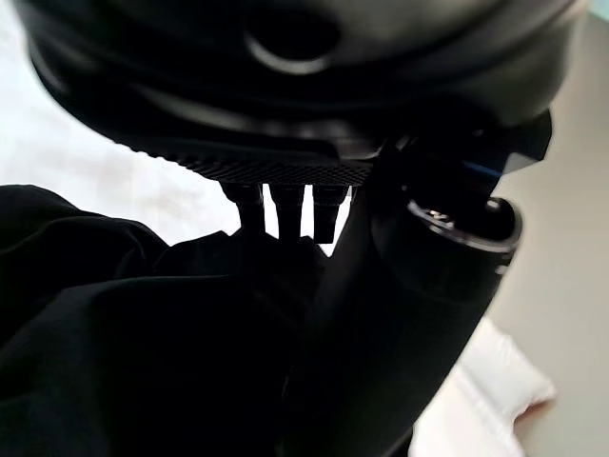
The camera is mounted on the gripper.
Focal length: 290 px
> Looking at this photo, is the spot at 323,188 or the spot at 354,159 farther from where the picture was taken?
The spot at 323,188
> Looking at this photo, is the spot at 228,271 or the spot at 511,159 farther from where the picture was taken?
The spot at 228,271
> Looking at this photo, is the spot at 461,24 or the spot at 162,145 farther from where the picture was taken?
The spot at 162,145
